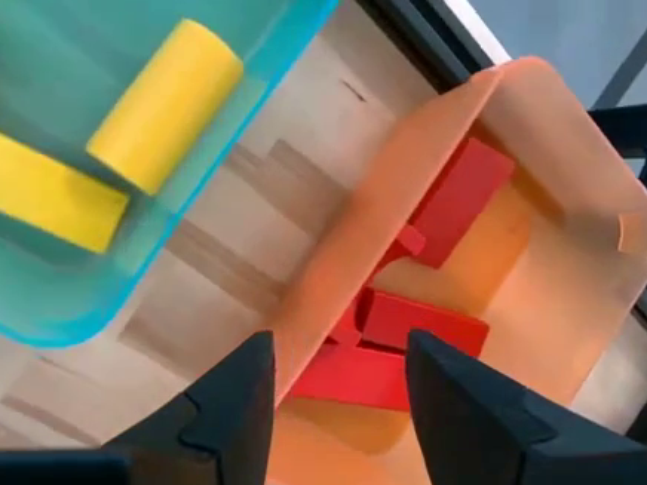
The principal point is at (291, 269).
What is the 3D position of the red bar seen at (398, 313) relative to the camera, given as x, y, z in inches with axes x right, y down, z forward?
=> [1.9, 0.8, 9.2]
